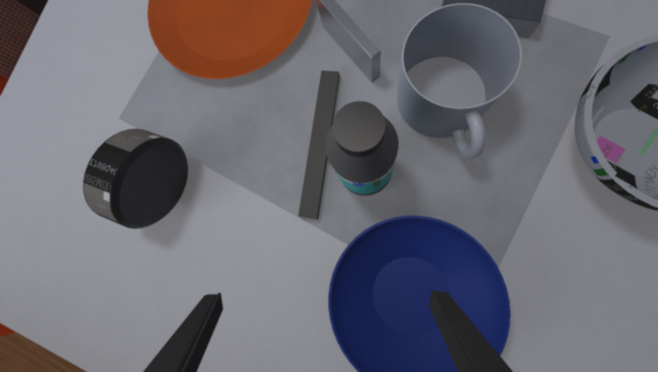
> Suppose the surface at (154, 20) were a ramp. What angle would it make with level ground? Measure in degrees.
26 degrees.
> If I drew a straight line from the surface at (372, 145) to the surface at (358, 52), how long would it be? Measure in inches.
5.7 in.
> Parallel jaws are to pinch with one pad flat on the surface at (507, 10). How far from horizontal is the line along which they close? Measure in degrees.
90 degrees.
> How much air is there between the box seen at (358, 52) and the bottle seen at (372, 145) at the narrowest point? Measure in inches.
2.4 in.
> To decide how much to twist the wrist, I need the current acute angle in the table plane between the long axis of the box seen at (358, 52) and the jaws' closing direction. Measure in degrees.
54 degrees.
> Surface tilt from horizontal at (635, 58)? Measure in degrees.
70 degrees.
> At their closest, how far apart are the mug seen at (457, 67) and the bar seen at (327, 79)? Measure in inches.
2.3 in.
